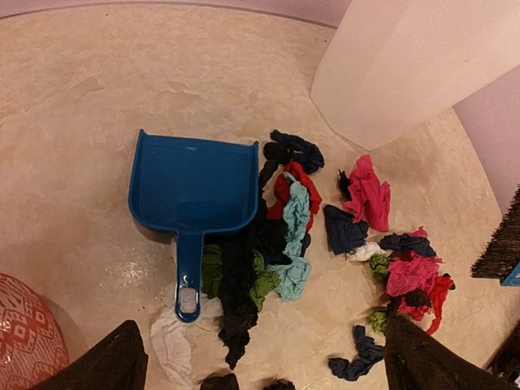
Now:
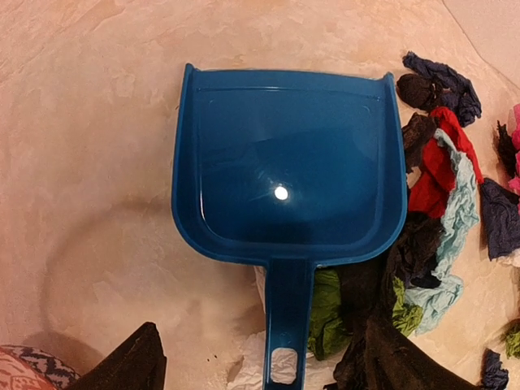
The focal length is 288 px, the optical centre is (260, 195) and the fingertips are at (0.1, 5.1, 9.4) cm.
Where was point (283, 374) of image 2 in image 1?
[188, 305]
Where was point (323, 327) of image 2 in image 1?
[212, 278]
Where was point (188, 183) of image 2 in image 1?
[137, 188]
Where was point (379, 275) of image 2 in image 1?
[245, 247]
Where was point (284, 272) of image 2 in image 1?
[186, 238]
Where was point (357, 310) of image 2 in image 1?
[232, 267]
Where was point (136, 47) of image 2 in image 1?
[110, 114]
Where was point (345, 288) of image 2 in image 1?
[224, 254]
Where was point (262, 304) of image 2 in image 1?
[175, 264]
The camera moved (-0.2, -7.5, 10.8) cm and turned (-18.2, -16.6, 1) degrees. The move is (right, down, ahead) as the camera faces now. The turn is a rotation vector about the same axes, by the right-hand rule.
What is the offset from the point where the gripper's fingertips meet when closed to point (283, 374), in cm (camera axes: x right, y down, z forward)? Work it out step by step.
Match in image 1: (188, 305)
Lens distortion: too large to triangulate
Depth by eye ~ 12.3 cm
Right of the camera ~ 1.1 cm
Down from the camera ~ 8.9 cm
From the fingertips = (right, down, depth) - fingertips = (1.1, 8.9, 12.3) - (0.1, 5.1, 9.4) = (1.0, 3.8, 2.9) cm
Would closing now pinch that exact spot? no
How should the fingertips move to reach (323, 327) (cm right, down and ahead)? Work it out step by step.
Match in image 1: (212, 278)
Lens distortion: large, but it mostly cancels out here
With the camera's turn undone = (212, 278) rotated by (18.2, 16.6, -1) degrees = (298, 184)
Shift in y = 184 - 327 = -143 px
Pixels from centre = 184 - 195 = -11 px
Depth = (focal length * move down - pixels from centre * move ahead) / shift = (288 * (-7.5) - (-11) * 10.8) / (-143) = (-2160 - (-118.8)) / (-143) = -2041.2 / (-143) = 14.3 cm
Right of the camera ~ 3.4 cm
Down from the camera ~ 7.2 cm
From the fingertips = (right, down, depth) - fingertips = (3.4, 7.2, 14.3) - (0.1, 5.1, 9.4) = (3.3, 2.1, 4.9) cm
Would closing now pinch that exact spot? no
